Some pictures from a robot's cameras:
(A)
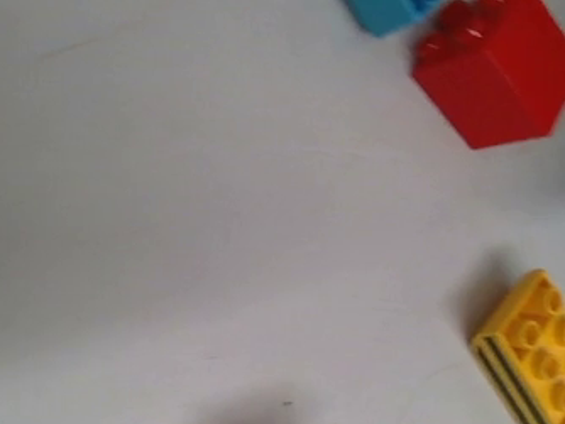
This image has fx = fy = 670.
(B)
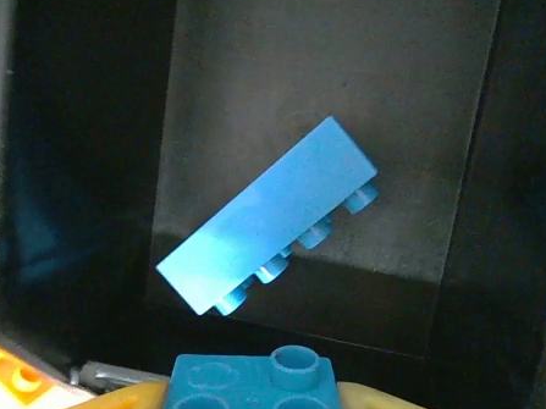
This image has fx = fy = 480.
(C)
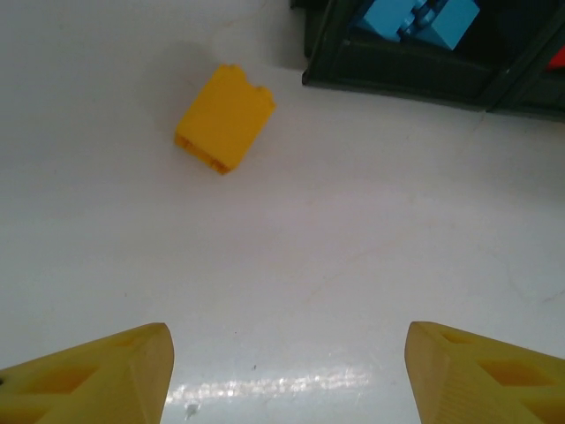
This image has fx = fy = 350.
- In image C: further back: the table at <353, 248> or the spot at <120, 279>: table at <353, 248>
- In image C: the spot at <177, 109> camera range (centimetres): 18.0
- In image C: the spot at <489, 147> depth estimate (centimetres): 24.7
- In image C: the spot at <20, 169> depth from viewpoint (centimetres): 15.8
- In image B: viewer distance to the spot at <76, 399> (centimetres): 17.6
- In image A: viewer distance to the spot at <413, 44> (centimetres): 22.9
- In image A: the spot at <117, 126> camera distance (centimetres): 17.1
